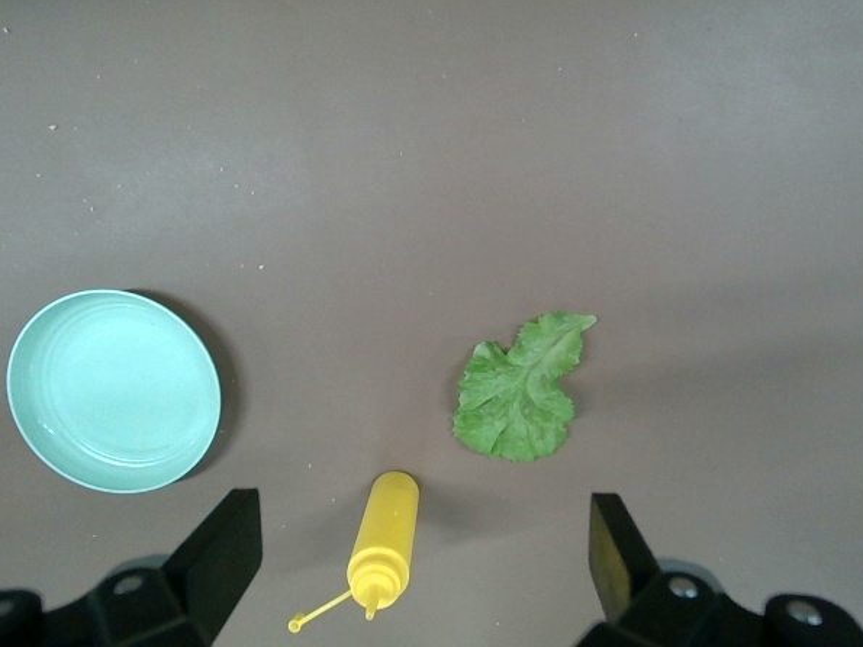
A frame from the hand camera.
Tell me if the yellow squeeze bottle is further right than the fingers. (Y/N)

N.

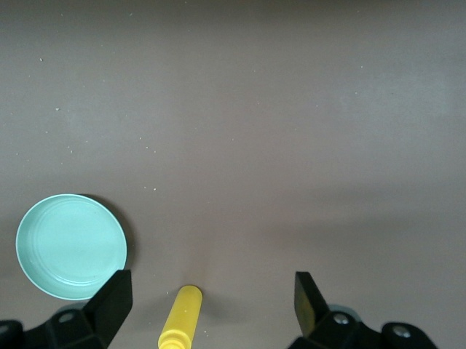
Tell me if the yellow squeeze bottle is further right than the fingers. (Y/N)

N.

